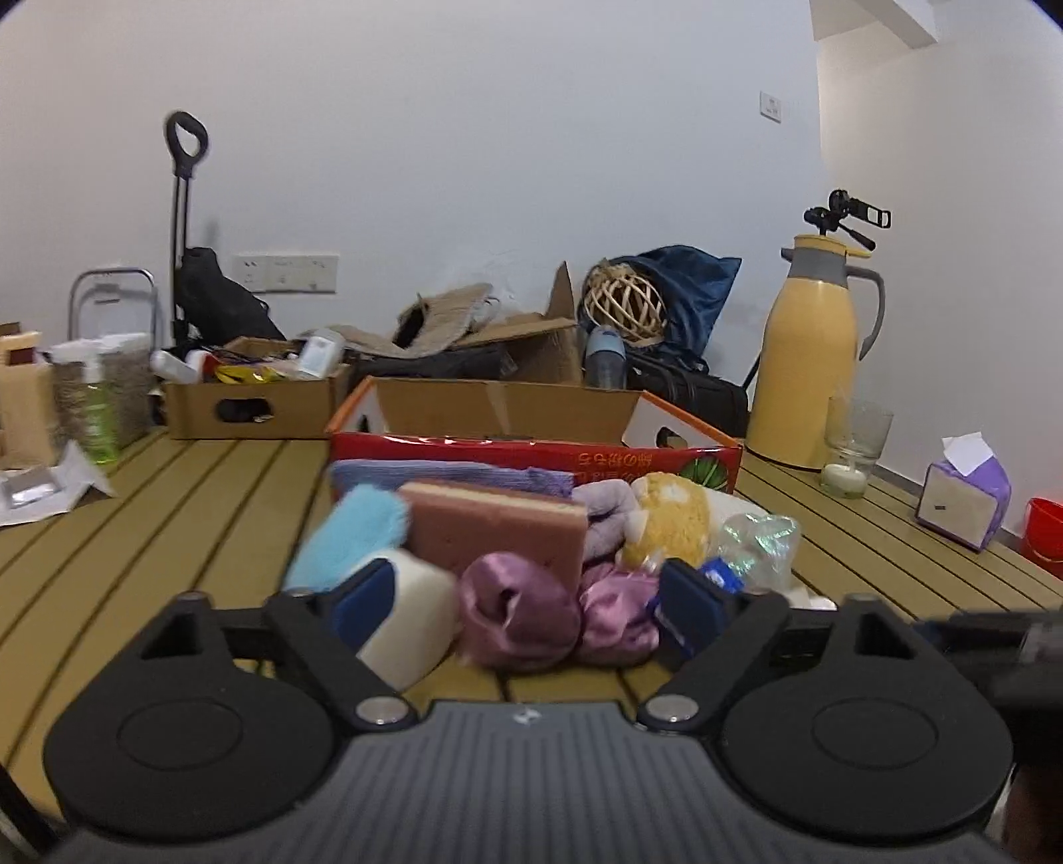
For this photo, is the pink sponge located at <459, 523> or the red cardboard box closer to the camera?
the pink sponge
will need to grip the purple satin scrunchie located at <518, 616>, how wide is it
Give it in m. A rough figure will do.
roughly 0.05 metres
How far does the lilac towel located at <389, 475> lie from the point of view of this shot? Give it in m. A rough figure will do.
roughly 0.26 metres
